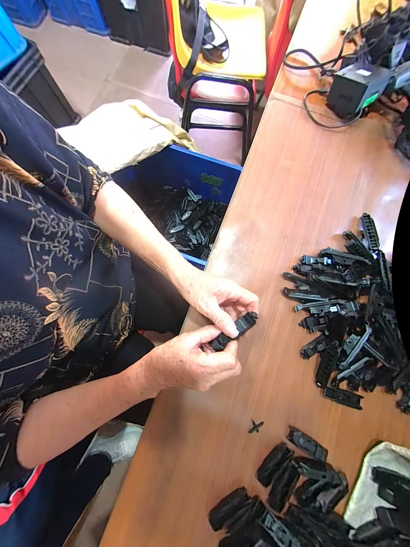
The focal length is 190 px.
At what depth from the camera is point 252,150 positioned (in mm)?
390

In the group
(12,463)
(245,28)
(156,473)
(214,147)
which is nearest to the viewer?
(12,463)

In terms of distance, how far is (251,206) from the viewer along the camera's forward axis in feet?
1.225

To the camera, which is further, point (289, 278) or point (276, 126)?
point (276, 126)

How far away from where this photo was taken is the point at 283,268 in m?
0.358

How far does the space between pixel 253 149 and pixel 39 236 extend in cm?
40.6

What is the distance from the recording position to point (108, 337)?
0.350 meters

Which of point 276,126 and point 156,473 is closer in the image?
point 156,473

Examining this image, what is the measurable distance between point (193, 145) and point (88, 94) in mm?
798

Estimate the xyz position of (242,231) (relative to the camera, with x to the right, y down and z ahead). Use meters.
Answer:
(0.073, -0.083, 0.365)

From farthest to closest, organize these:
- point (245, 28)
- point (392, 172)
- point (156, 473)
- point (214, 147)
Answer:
point (214, 147) > point (245, 28) > point (392, 172) > point (156, 473)

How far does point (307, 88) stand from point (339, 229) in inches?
14.13

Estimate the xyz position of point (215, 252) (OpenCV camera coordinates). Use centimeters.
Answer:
(2.1, -4.0, 35.7)

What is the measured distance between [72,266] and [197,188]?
78.1 cm

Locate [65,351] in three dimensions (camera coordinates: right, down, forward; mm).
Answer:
(-212, 119, 284)

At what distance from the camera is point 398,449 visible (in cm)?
27.4

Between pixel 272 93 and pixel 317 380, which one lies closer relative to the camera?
pixel 317 380

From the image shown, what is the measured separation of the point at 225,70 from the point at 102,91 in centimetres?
88.9

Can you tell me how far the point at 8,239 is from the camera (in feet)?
0.577

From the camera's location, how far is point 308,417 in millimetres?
315

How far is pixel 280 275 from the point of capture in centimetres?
35.5

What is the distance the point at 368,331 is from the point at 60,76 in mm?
1835

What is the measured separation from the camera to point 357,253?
0.338m
